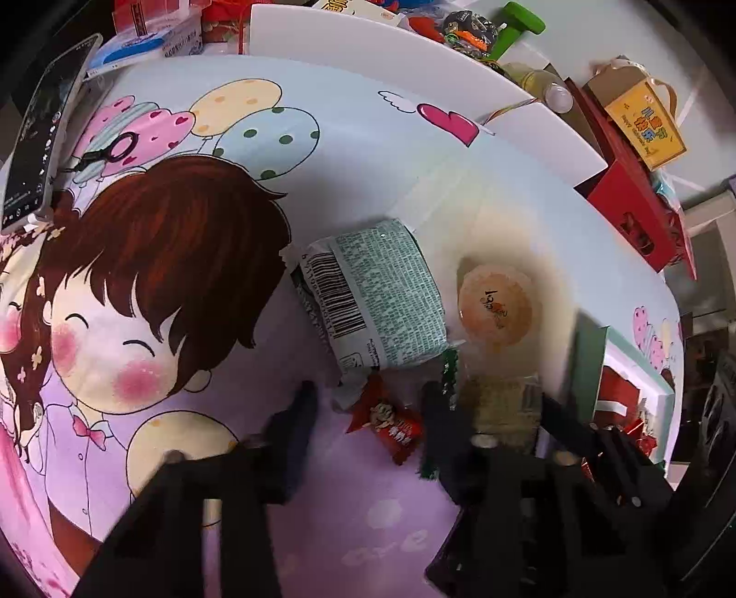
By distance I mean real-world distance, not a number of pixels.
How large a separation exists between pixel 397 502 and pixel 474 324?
10.2 cm

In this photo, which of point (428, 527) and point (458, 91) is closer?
point (428, 527)

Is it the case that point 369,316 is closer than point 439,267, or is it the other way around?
point 369,316

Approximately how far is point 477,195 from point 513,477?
0.166 m

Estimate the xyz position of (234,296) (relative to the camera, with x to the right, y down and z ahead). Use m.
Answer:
(-0.058, -0.009, 0.115)

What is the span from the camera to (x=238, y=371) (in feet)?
0.361

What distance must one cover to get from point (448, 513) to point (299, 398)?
0.108 meters

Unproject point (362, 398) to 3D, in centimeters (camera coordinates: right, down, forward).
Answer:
(-0.2, 3.3, 11.0)

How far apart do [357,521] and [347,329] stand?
0.318ft

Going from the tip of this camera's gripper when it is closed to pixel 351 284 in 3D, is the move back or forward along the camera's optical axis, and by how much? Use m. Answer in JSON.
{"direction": "back", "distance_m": 0.024}

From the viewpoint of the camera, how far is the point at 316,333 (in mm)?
123

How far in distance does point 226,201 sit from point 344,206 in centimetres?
6.1

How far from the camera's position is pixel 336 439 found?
11.7 centimetres

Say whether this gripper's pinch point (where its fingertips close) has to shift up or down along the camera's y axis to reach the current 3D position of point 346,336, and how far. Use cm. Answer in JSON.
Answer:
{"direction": "up", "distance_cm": 2.8}

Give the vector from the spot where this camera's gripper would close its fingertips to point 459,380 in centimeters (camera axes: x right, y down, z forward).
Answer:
(4.8, -0.1, 0.8)

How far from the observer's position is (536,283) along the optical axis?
16.9 cm

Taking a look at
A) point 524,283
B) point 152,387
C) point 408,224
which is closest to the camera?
point 152,387

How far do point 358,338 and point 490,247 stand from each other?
0.111 metres

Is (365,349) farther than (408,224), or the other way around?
(408,224)

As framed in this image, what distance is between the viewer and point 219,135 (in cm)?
12.3

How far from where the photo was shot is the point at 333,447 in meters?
0.116

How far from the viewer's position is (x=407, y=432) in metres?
0.114

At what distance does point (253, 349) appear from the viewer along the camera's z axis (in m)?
0.114

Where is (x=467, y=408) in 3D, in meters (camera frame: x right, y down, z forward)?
(0.048, 0.044, 0.123)

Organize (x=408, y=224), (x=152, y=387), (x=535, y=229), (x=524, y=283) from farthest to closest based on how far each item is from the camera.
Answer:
(x=535, y=229)
(x=408, y=224)
(x=524, y=283)
(x=152, y=387)

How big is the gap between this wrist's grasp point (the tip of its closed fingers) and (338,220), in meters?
0.084

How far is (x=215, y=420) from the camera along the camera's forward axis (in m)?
0.103
